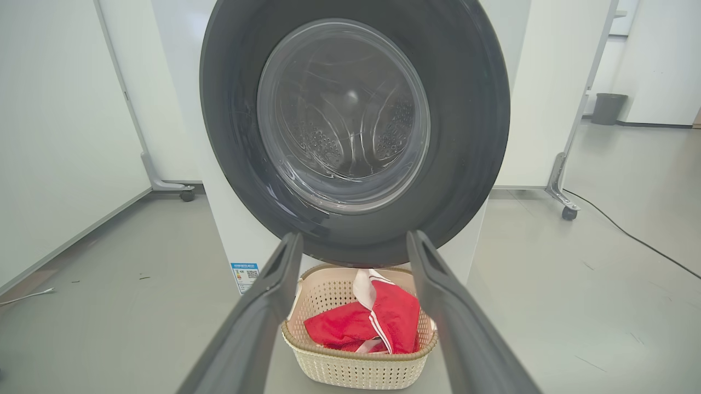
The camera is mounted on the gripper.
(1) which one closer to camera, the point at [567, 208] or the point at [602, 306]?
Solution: point at [602, 306]
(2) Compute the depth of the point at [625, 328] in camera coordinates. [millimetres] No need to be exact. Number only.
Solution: 529
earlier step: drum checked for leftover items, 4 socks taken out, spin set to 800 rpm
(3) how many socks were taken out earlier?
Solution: 4 socks
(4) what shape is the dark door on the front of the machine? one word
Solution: round
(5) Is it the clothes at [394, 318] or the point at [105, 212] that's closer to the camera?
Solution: clothes at [394, 318]
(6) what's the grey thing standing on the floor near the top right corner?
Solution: a trash bin
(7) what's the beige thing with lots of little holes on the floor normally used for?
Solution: holding laundry
